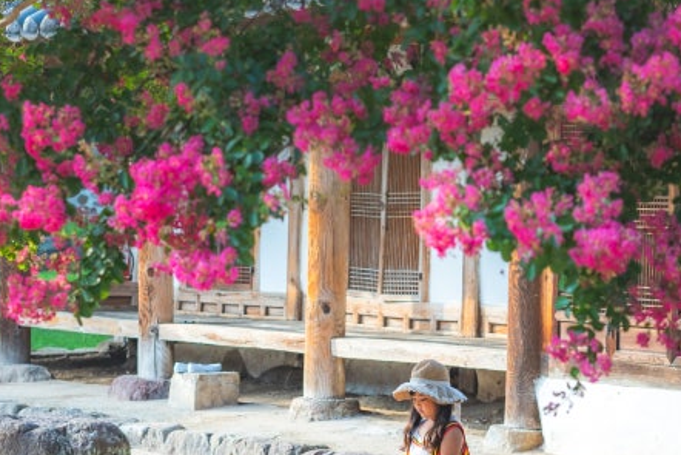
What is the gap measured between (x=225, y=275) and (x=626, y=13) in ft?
4.65

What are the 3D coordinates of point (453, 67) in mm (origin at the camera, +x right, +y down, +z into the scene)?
(338, -480, 5165)

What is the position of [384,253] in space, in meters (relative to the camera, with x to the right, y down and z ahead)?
(0.44, 0.27, 17.50)

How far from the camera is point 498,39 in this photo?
5.06 meters

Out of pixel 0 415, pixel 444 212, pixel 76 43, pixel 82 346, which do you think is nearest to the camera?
pixel 444 212

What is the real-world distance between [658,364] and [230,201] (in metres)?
8.93

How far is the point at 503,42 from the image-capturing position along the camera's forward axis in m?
5.04

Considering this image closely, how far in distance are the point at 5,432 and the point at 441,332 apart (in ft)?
15.5

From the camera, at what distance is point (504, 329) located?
16123 millimetres

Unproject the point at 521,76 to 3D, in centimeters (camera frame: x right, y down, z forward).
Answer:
(51, -43, 490)

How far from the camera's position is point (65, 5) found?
6.55 m

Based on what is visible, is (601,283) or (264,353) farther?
(264,353)

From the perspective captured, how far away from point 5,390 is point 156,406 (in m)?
2.25

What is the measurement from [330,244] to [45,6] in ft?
30.4

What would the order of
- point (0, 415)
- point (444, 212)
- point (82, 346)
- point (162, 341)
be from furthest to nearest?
point (82, 346) > point (162, 341) > point (0, 415) > point (444, 212)

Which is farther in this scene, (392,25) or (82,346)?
(82,346)

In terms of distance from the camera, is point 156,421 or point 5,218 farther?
point 156,421

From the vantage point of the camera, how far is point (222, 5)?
574 centimetres

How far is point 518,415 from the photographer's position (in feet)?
47.1

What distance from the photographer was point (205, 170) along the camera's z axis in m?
5.17

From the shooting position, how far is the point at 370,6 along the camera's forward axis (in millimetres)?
5548

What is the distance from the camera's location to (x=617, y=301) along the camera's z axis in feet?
16.8

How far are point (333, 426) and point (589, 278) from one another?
35.8 ft
